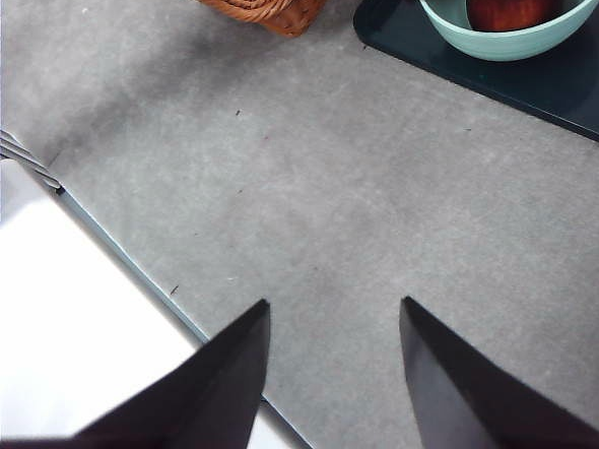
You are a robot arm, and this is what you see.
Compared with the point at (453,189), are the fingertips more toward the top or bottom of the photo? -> Bottom
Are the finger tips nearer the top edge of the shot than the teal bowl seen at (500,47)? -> No
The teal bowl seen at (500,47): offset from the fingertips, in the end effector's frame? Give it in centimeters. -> Right 10.0 cm, up 6.0 cm, forward 18.7 cm
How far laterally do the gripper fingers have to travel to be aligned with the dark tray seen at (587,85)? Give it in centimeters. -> Right 16.2 cm
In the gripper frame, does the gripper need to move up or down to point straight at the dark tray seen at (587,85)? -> Up
